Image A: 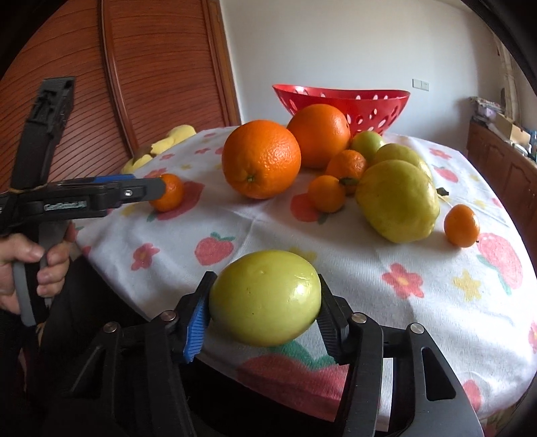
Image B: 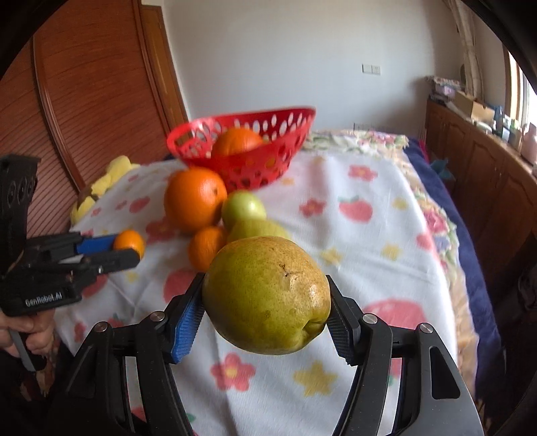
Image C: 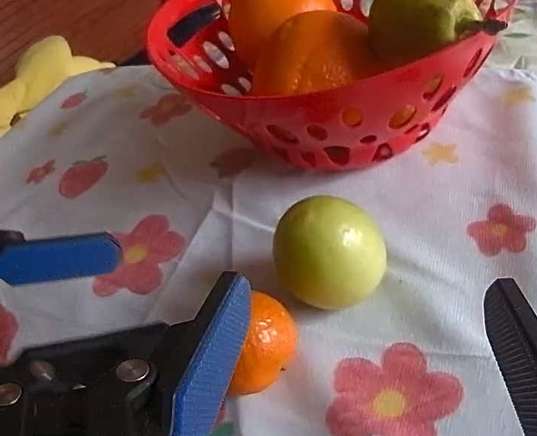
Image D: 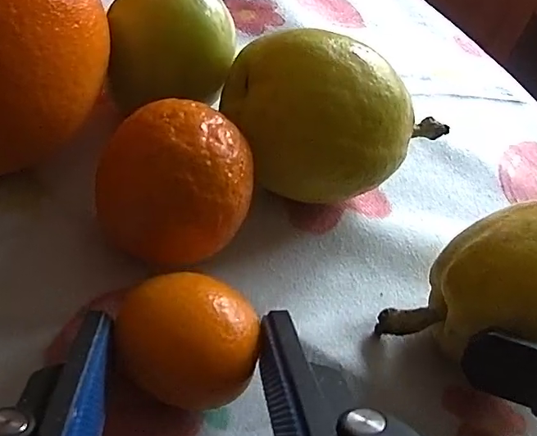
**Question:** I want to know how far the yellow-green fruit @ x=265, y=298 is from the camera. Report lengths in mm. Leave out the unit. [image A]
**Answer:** 81

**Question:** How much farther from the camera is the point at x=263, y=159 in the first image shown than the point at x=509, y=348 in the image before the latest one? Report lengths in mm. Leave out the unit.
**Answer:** 71

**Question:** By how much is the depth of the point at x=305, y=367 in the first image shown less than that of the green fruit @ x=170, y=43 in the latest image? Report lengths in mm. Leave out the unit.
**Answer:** 60

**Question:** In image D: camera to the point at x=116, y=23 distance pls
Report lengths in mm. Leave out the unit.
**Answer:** 145

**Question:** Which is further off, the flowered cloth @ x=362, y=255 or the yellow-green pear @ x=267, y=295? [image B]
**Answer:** flowered cloth

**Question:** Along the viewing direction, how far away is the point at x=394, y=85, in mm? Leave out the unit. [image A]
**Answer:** 1289

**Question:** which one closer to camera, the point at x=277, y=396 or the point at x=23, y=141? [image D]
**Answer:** point at x=277, y=396

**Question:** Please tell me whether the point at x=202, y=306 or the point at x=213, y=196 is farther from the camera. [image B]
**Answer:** point at x=213, y=196

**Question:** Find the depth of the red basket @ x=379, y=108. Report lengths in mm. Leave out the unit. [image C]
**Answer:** 207

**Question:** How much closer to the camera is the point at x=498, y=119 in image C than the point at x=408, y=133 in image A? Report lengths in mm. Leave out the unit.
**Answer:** 1219

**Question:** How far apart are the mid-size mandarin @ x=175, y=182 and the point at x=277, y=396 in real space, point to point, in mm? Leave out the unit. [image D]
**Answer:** 55

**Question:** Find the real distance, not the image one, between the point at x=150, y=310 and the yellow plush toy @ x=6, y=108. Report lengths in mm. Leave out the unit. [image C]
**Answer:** 591

